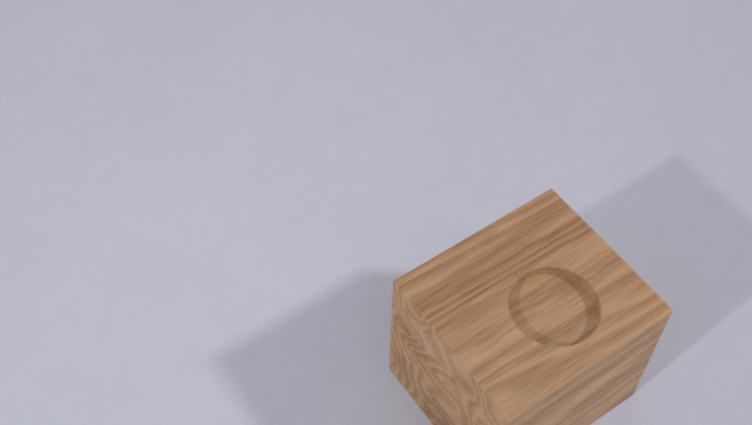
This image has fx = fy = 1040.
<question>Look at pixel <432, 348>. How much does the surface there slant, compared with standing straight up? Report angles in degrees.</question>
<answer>0</answer>
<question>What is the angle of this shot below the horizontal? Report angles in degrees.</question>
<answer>54</answer>
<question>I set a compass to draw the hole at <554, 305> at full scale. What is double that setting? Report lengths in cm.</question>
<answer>3</answer>
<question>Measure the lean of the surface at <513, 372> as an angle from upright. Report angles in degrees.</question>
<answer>90</answer>
